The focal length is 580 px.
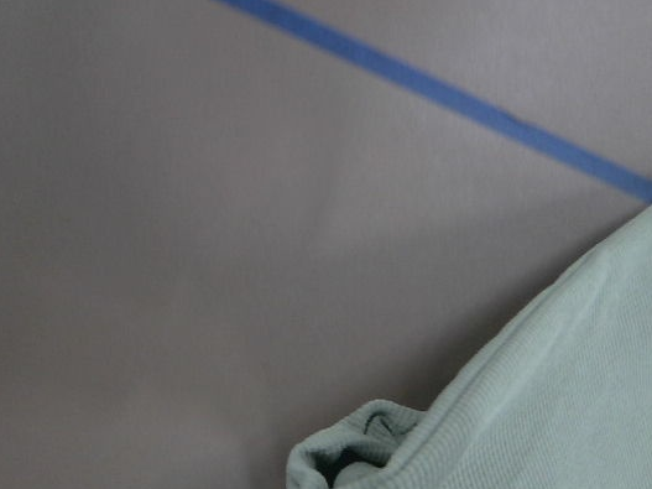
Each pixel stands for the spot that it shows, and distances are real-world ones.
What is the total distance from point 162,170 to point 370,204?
0.077 meters

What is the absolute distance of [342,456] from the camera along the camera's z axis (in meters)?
0.192

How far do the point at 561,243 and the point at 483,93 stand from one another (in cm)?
6.8

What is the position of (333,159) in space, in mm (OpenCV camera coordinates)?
(3, -32, 215)

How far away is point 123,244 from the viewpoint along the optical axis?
19.4 centimetres

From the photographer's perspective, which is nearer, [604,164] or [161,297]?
[161,297]

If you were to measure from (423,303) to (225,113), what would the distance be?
0.102 m

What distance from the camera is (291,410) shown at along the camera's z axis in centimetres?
20.1

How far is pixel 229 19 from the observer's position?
0.210m

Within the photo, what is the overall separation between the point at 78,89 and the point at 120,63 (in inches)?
0.67

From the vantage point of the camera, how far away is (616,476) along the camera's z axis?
0.752 feet

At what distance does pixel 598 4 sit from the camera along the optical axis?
0.250m

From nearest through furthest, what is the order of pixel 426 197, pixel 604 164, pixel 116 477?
1. pixel 116 477
2. pixel 426 197
3. pixel 604 164

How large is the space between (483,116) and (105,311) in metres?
0.160

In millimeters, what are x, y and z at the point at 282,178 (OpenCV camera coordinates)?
(-16, -24, 209)

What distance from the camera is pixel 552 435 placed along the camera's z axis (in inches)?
8.60

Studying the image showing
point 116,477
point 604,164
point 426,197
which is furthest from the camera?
point 604,164

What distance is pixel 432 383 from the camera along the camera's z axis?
215mm

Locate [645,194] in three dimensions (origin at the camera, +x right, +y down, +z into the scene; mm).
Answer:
(135, -21, 246)

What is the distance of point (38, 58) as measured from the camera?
0.195 m

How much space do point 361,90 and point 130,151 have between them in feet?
0.291

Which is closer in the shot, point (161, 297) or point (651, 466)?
point (161, 297)

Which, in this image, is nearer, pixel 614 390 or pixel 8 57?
pixel 8 57
